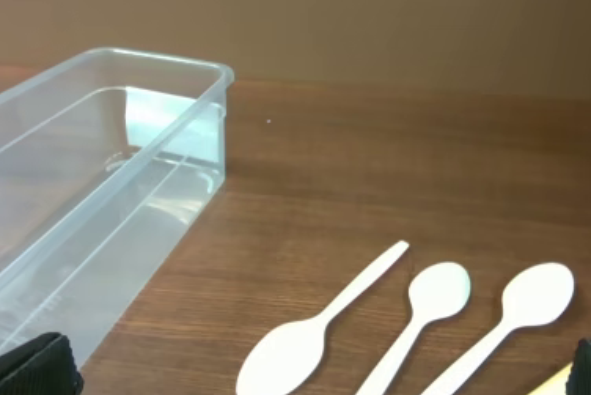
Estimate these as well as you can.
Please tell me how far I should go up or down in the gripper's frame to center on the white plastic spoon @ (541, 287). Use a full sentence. The gripper's vertical error to the white plastic spoon @ (541, 287), expressed in its own frame, is 0.140 m down.
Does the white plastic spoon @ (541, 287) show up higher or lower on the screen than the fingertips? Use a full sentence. The white plastic spoon @ (541, 287) is higher in the picture.
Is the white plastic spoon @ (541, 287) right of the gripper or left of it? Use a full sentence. For alignment with the white plastic spoon @ (541, 287), the direction of travel is right.
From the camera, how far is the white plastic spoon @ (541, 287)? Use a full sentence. The z-distance from the camera to the white plastic spoon @ (541, 287) is 0.342 m.
